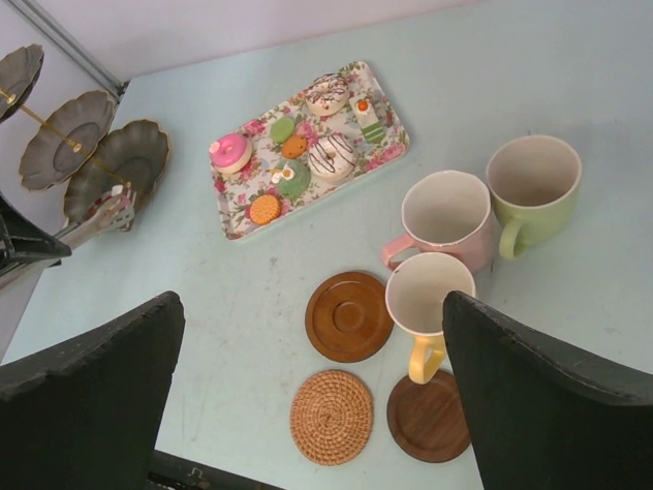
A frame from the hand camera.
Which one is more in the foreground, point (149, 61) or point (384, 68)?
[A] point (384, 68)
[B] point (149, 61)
[A] point (384, 68)
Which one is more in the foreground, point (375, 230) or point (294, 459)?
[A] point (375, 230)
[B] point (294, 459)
[B] point (294, 459)
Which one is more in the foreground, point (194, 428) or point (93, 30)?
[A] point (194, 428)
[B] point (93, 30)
[A] point (194, 428)
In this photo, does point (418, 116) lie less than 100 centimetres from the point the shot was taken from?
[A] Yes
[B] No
[A] Yes
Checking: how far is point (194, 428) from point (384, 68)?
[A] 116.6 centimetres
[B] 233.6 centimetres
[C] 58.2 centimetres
[C] 58.2 centimetres
